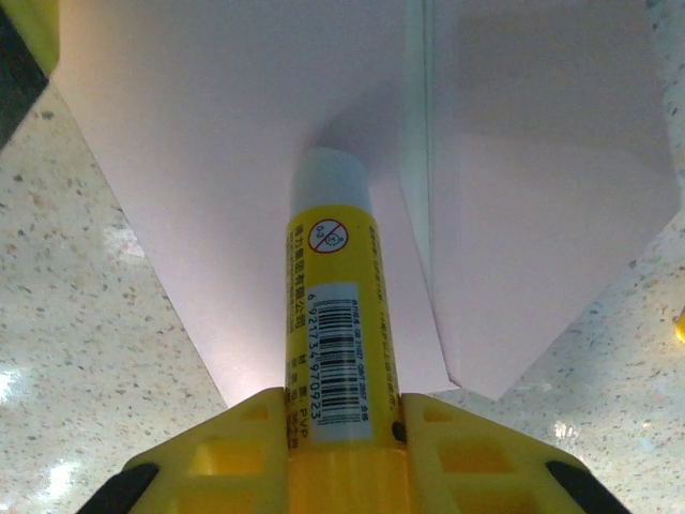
please estimate depth for the glue stick @ 330,343
Report lengths in inches. Leave out the unit.
3.4
Report the depth value at pixel 326,102. Report lengths in inches. Leave out the unit.
4.7
Which sits closer to the camera, pixel 445,69 or pixel 369,410, in this frame?
pixel 369,410
What's the depth to pixel 544,388 in inches? Leave out the unit.
7.7
Estimate the distance between the camera and the envelope @ 214,162. Report lengths in inches. Leave out the unit.
5.1
Estimate depth: pixel 319,207. Report lengths in inches. Leave out the unit.
4.2
Please compute the straight-line distance between pixel 544,388 and the glue stick @ 330,343. Report lengths in inches. Leave out the unit.
6.0
Find out if pixel 149,61 is farther than 2 in from the camera
Reply YES or NO.
YES
